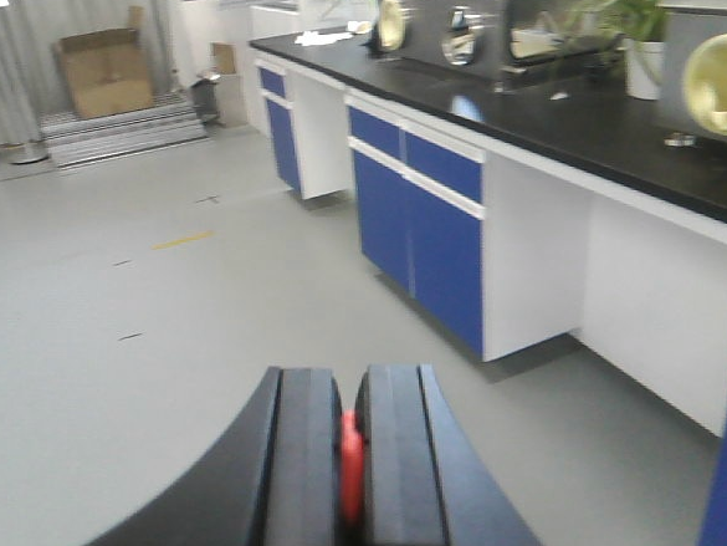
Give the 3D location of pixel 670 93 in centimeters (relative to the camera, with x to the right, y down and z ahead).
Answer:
(51.3, -30.0, 103.5)

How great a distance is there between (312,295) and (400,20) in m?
0.960

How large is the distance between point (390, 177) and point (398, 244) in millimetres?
226

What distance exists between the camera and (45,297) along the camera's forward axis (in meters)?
2.328

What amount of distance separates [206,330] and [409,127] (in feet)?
3.142

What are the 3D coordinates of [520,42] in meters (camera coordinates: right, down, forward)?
(0.380, -0.560, 1.487)

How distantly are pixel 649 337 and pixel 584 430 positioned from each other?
28.5 centimetres

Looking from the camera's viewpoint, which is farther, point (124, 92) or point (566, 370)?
point (124, 92)

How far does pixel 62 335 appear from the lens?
2.089 meters

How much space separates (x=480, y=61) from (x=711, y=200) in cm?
83.5

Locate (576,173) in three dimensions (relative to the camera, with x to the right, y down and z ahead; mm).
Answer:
(378, -177, 1097)

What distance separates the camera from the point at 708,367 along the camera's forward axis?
141.2 cm

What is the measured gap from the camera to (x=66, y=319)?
7.156ft

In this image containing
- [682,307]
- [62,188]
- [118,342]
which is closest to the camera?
[682,307]

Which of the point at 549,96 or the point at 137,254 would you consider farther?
the point at 137,254

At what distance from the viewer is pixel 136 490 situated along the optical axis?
1462 millimetres

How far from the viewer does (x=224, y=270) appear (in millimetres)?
2412

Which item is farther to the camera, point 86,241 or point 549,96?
point 86,241

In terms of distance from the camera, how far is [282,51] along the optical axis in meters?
2.438

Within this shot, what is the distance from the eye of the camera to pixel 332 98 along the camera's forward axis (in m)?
2.603

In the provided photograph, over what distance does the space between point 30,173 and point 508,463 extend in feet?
11.434

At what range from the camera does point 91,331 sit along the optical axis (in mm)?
2090

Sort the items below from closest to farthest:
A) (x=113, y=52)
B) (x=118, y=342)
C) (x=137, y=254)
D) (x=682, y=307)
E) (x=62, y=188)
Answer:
(x=682, y=307) < (x=118, y=342) < (x=137, y=254) < (x=62, y=188) < (x=113, y=52)
